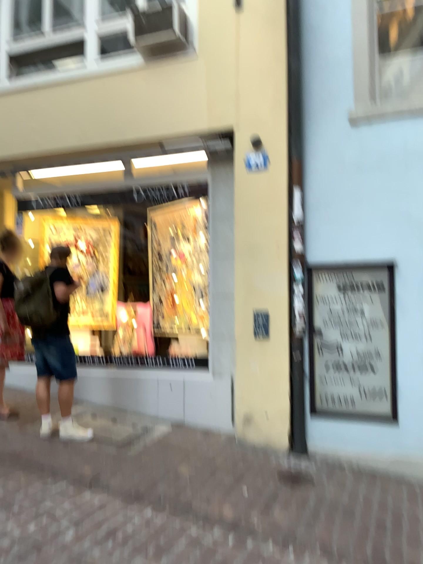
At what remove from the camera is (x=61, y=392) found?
4164mm

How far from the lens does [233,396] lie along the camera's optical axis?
4.37 m

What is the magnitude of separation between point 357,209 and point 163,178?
1.98 meters

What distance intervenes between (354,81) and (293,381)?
2730mm

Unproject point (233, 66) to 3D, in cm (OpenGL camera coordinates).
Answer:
(22, 204, -456)

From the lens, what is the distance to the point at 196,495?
337cm

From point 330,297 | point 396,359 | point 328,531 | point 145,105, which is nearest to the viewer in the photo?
point 328,531

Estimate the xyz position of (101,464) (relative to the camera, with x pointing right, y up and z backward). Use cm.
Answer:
(-87, -150, -373)

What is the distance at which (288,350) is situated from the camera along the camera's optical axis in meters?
4.17

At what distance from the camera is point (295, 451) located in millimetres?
4113

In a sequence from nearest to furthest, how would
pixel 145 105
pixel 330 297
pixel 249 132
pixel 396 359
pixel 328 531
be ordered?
pixel 328 531 < pixel 396 359 < pixel 330 297 < pixel 249 132 < pixel 145 105

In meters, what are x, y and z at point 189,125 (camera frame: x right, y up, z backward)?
(-0.21, 1.49, -4.68)

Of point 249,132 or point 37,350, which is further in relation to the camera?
point 249,132

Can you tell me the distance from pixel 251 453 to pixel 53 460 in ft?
5.53

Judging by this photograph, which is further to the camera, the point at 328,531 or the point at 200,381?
the point at 200,381

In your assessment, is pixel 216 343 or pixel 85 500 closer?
pixel 85 500

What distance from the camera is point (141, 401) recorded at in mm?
4859

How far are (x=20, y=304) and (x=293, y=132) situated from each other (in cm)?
284

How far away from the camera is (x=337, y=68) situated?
4355 mm

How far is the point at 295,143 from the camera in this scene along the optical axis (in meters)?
4.30

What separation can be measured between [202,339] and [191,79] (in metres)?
2.61

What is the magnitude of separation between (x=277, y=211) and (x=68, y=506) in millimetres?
2865

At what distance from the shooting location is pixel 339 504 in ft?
11.4
